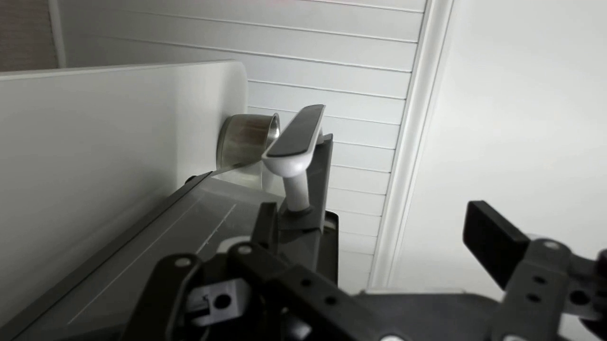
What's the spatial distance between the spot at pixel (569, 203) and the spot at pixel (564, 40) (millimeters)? 533 millimeters.
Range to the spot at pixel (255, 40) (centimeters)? 105.6 centimeters.
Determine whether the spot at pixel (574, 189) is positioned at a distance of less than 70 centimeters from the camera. No.
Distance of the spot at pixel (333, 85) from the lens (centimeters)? 108.9 centimeters.
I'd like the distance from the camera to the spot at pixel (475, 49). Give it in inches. 39.8 inches.
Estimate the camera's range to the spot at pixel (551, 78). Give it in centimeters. 102.3 centimeters.
